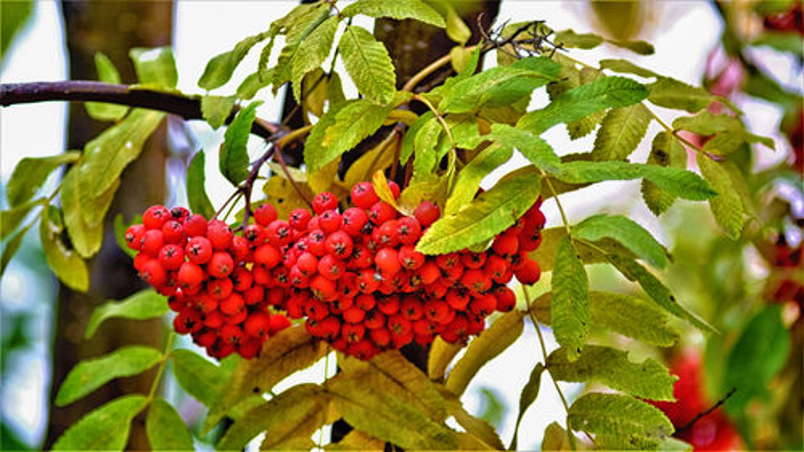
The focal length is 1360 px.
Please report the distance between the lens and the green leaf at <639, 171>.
Relative to the camera, the green leaf at <639, 171> sits at a depth of 16.9 in.
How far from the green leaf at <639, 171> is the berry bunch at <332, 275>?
From the berry bunch at <332, 275> to the green leaf at <639, 171> it is 4.2 in.
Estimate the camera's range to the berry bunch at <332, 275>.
From the viewpoint of this photo, the berry bunch at <332, 275> is 17.8 in away.
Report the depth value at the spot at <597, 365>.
The estimated depth of the spot at <597, 365> from the camera is 19.2 in.
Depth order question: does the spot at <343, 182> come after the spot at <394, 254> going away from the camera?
yes
